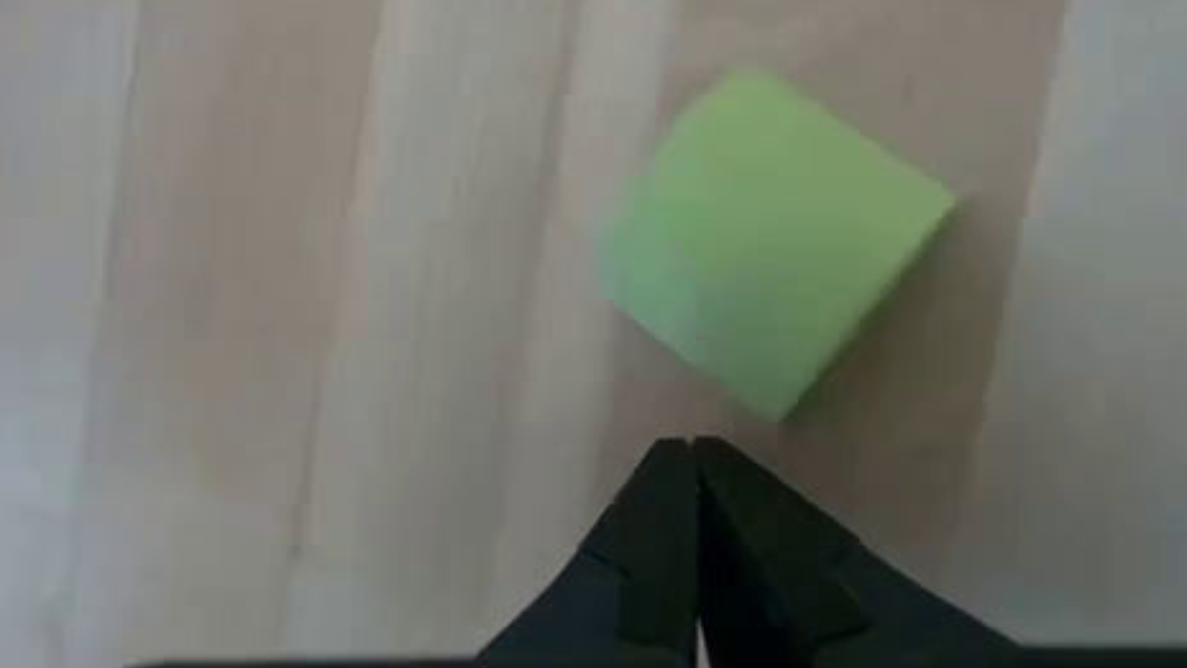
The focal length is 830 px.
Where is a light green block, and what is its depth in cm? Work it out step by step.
Location: (776, 223)
Edges: (676, 349), (844, 124)
Size in the image = √((844 − 676)² + (349 − 124)²) = 281 px
Real size ≈ 3.2 cm
Distance from the camera = focal length × real size / size in the image = 830 × 3.2 / 281 = 9.5 cm
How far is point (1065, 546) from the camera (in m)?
0.089
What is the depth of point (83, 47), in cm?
13.5
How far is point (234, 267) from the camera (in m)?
0.127
